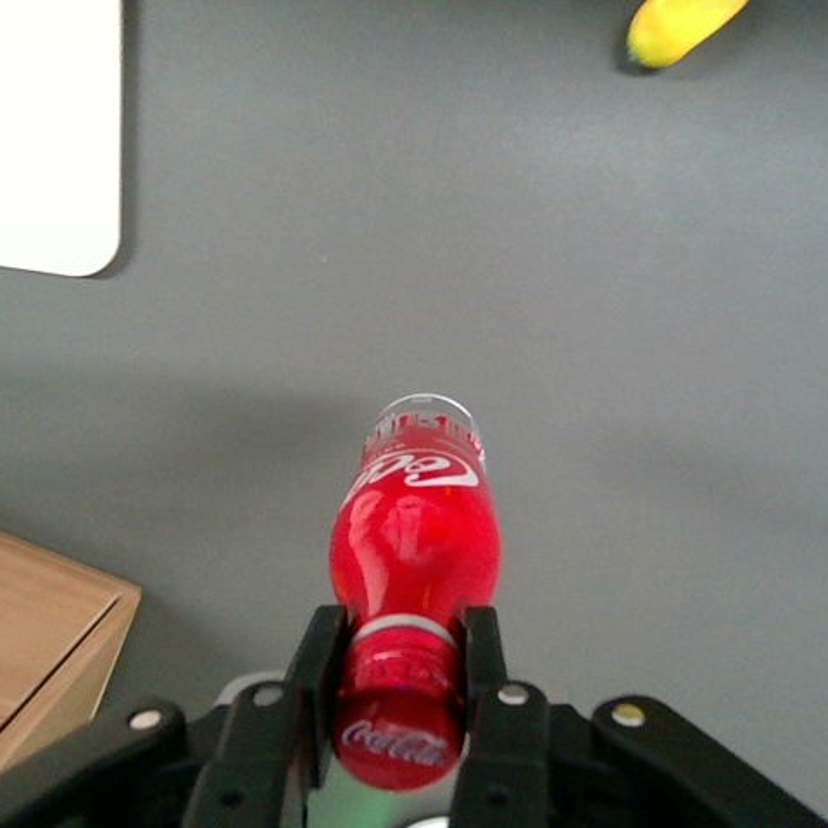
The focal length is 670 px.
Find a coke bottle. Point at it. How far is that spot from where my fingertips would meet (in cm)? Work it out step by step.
Where the fingertips would meet: at (397, 643), depth ≈ 15.5 cm
Coke bottle: at (414, 539), depth ≈ 16.7 cm
Ahead = object depth − fingertip depth = 16.7 − 15.5 = 1.2 cm
Right of the fingertips ≈ 0.4 cm
Down from the fingertips ≈ -2.2 cm
Total distance = √(ahead² + right² + down²) = √(1.2² + 0.4² + (-2.2)²) = 2.5 cm
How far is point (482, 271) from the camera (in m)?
0.513
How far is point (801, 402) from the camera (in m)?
0.549
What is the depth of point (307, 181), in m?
0.492
